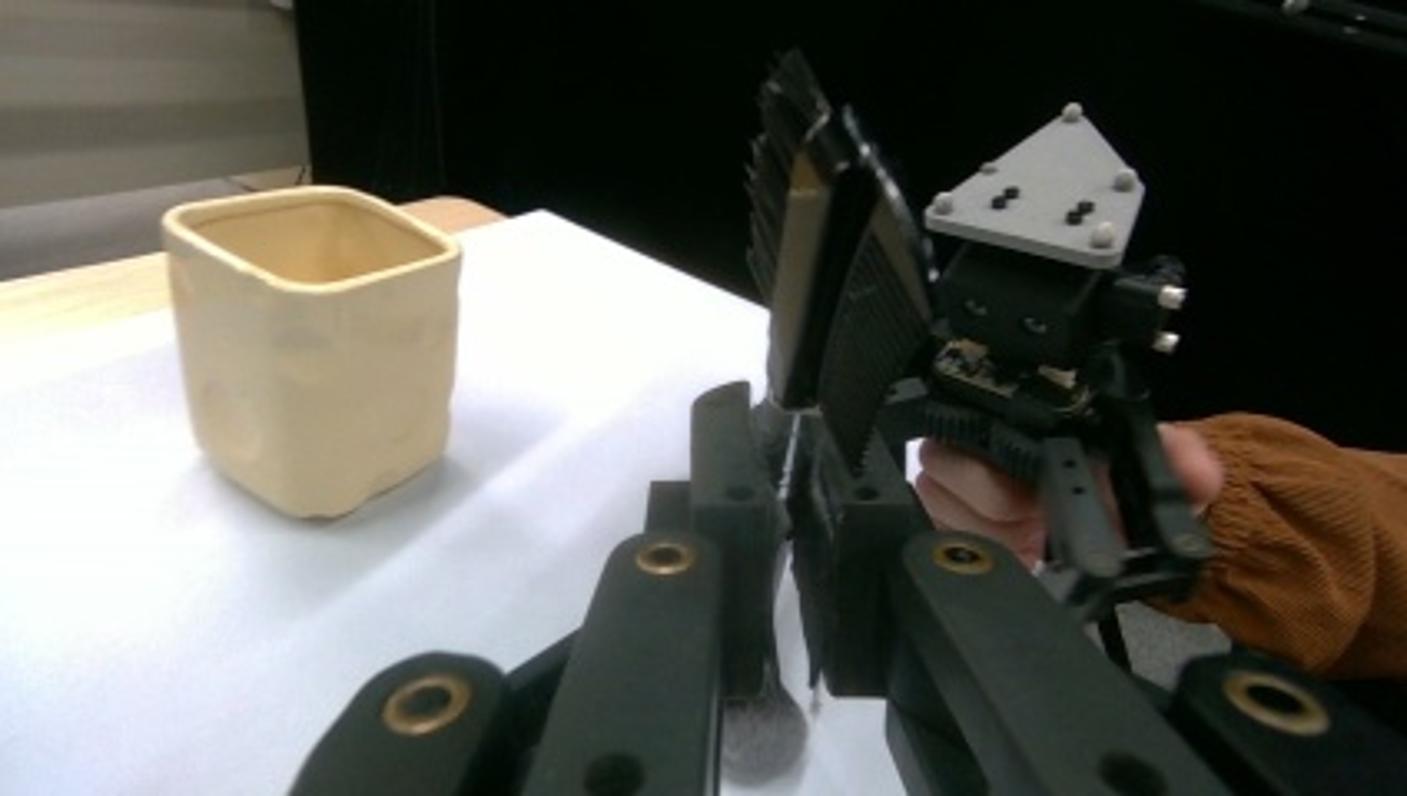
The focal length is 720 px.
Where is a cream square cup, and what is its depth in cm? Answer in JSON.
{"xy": [270, 343], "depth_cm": 24.1}
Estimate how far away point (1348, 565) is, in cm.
27.5
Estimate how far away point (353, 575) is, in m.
0.28
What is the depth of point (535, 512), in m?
0.33
